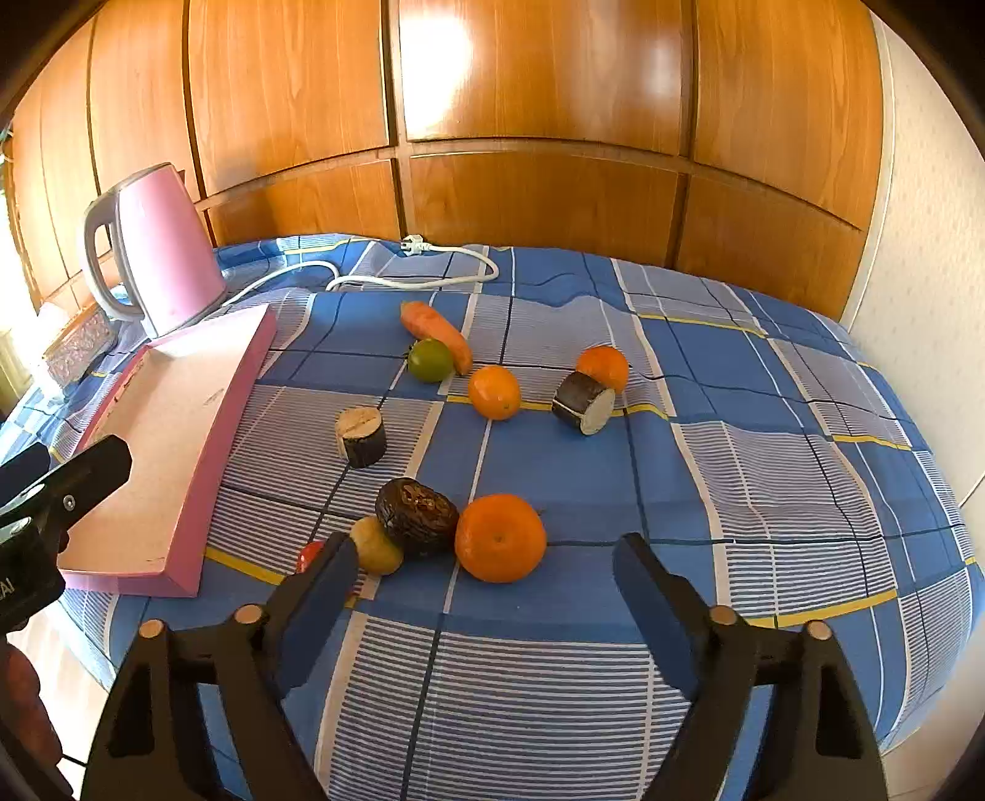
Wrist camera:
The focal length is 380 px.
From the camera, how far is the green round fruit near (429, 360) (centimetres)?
26.9 cm, roughly.

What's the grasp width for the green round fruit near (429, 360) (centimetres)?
Just about 3.3 cm.

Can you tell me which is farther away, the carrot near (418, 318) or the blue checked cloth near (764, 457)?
I think the carrot.

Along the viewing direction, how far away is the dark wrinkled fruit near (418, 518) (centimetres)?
Around 15.9 cm.

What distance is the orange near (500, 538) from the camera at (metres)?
The camera is 0.154 m from the orange near (500, 538).

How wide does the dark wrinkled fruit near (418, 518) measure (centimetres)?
roughly 3.9 cm

